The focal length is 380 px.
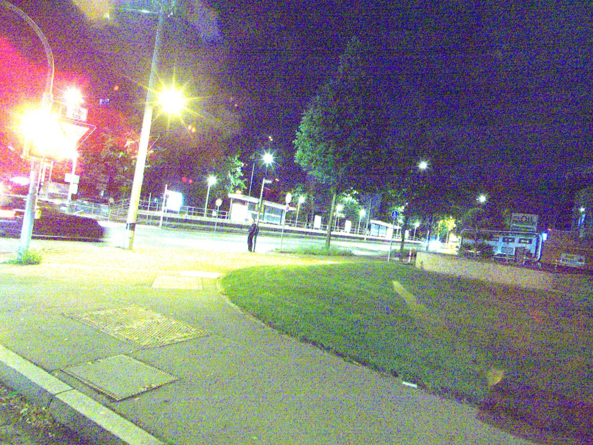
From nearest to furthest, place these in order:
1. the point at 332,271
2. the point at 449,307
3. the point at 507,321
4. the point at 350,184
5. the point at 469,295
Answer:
the point at 507,321
the point at 449,307
the point at 469,295
the point at 332,271
the point at 350,184

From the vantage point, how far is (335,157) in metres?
22.9

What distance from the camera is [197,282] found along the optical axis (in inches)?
326

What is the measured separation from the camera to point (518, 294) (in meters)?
6.24

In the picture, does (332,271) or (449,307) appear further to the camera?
(332,271)

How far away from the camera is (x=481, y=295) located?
6137 millimetres

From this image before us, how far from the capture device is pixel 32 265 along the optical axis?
8806 mm

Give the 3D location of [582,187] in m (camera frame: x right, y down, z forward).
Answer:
(42.36, -5.01, 53.03)

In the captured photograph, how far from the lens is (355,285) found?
275 inches

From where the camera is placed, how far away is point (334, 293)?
663 centimetres

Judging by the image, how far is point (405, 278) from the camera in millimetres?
7166

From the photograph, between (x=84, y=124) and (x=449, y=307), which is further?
(x=84, y=124)

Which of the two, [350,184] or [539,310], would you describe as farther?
[350,184]

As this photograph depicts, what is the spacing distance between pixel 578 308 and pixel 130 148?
48.8 meters

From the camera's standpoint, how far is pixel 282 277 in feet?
28.7

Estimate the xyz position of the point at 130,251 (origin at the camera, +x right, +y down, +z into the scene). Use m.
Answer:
(-5.70, 0.99, 13.43)

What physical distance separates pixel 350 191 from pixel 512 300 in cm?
2103

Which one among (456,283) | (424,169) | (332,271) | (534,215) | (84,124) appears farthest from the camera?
(534,215)

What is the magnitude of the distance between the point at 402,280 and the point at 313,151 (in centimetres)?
1808

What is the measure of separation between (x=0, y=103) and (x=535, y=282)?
5495 cm

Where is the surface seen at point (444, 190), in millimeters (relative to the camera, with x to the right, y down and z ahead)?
(13613, -2839, 33846)

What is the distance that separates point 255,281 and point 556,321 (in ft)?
18.4

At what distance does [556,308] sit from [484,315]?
54.3 inches
